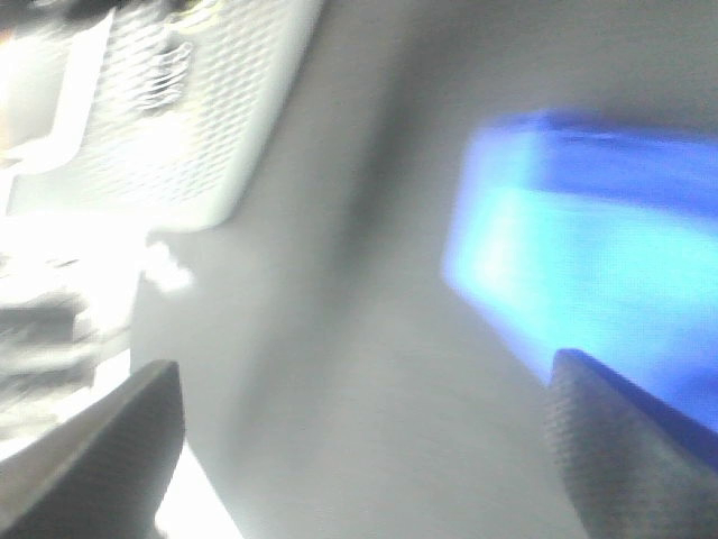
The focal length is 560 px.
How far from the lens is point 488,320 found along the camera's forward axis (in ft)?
0.979

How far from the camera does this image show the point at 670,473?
77 millimetres

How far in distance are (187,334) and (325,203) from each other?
23.2 cm

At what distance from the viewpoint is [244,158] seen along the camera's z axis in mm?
463

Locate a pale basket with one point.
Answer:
(192, 111)

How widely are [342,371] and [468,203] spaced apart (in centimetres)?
14.6

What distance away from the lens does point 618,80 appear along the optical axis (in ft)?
0.834

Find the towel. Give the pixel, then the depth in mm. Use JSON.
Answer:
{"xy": [583, 247], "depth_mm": 257}

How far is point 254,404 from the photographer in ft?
1.504

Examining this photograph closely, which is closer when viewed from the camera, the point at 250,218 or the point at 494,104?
the point at 494,104

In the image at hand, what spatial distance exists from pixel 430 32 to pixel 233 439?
356 millimetres

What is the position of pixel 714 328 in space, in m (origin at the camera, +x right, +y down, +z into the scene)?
(0.136, 0.030, 0.218)

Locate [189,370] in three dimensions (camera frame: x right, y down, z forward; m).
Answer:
(-0.164, 0.115, 0.542)

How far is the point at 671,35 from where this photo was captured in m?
0.240

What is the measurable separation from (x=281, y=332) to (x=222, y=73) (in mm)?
200

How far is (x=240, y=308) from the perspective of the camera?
481 mm

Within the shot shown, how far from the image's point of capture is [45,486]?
73 millimetres

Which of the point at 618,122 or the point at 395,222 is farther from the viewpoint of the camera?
the point at 395,222

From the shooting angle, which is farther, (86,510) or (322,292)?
(322,292)
